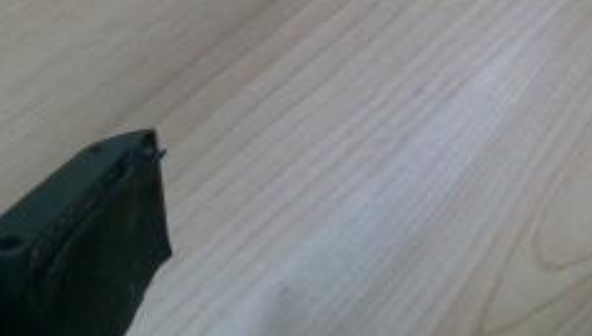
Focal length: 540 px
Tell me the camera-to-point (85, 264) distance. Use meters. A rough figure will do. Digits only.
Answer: 0.07
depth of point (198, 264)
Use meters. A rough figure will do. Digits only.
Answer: 0.17
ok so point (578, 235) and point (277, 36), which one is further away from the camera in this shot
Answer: point (277, 36)
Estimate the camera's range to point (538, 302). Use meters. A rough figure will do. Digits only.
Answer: 0.16
